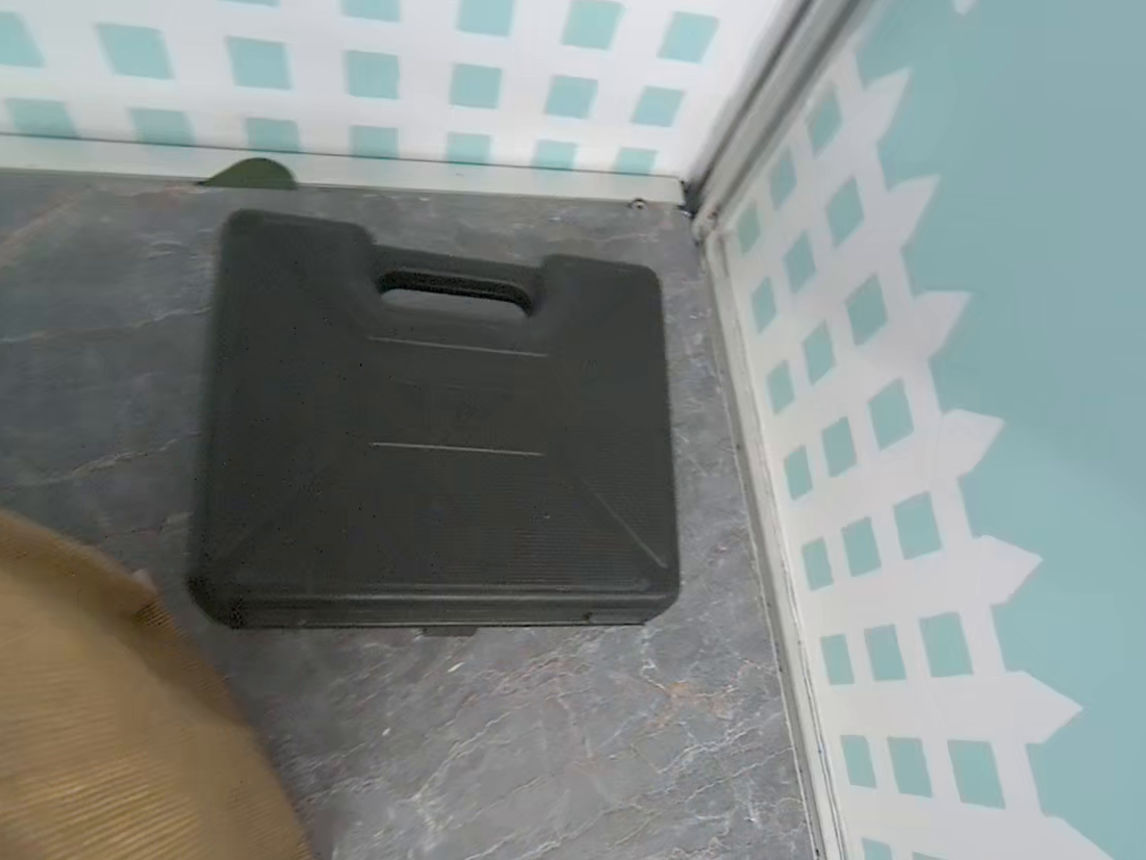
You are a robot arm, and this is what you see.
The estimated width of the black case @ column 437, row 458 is 8.8 inches.
